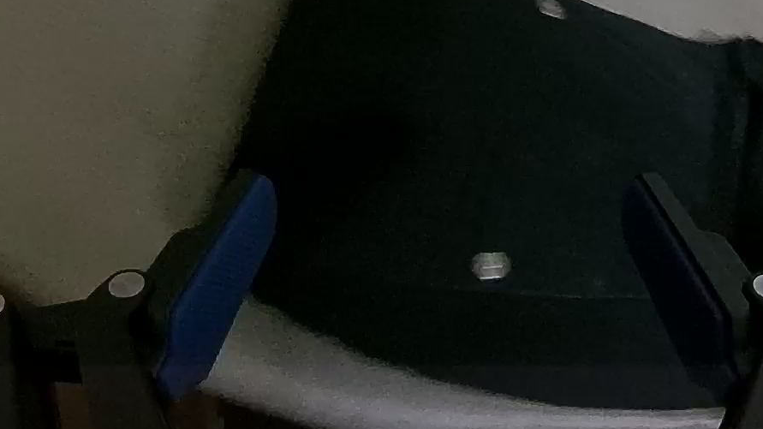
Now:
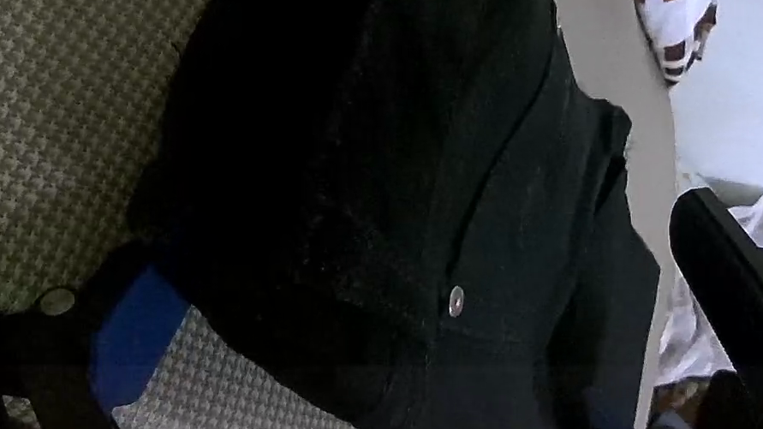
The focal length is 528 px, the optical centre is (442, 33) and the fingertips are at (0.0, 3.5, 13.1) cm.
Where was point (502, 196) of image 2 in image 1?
[547, 172]
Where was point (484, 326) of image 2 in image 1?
[551, 284]
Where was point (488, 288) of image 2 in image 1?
[545, 249]
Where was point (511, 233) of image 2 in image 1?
[568, 200]
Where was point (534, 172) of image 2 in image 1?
[594, 141]
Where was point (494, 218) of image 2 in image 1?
[539, 192]
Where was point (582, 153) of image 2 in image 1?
[694, 98]
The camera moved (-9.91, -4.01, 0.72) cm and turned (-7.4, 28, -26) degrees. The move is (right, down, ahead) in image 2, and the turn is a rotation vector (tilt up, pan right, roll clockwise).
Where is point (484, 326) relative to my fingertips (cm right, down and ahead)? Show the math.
In image 1: (551, 284)
Lens distortion: large, but it mostly cancels out here
With the camera's turn undone = (551, 284) rotated by (7.4, -28, 26) degrees = (186, 183)
Disparity in x = 186 − 484 = -298 px
Pixels from centre = 186 − 442 = -256 px
Depth = (focal length × move right − pixels from centre × move ahead) ÷ disparity = (528 × (-9.91) − (-256) × 0.72) ÷ (-298) = (-5232.48 − (-184.32)) ÷ (-298) = -5048.16 ÷ (-298) = 16.9 cm
Right of the camera ≈ 1.5 cm
Down from the camera ≈ 10.6 cm
Offset = (right, down, depth) − fingertips = (1.5, 10.6, 16.9) − (0.0, 3.5, 13.1) = (1.5, 7.1, 3.8) cm
Would the fingertips close on that exact spot? no
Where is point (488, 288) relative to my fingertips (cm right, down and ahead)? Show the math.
In image 1: (545, 249)
Lens distortion: large, but it mostly cancels out here
With the camera's turn undone = (545, 249) rotated by (7.4, -28, 26) degrees = (196, 149)
Disparity in x = 196 − 488 = -292 px
Pixels from centre = 196 − 442 = -246 px
Depth = (focal length × move right − pixels from centre × move ahead) ÷ disparity = (528 × (-9.91) − (-246) × 0.72) ÷ (-292) = (-5232.48 − (-177.12)) ÷ (-292) = -5055.36 ÷ (-292) = 17.3 cm
Right of the camera ≈ 1.6 cm
Down from the camera ≈ 9.1 cm
Offset = (right, down, depth) − fingertips = (1.6, 9.1, 17.3) − (0.0, 3.5, 13.1) = (1.6, 5.6, 4.2) cm
Would the fingertips close on that exact spot? no
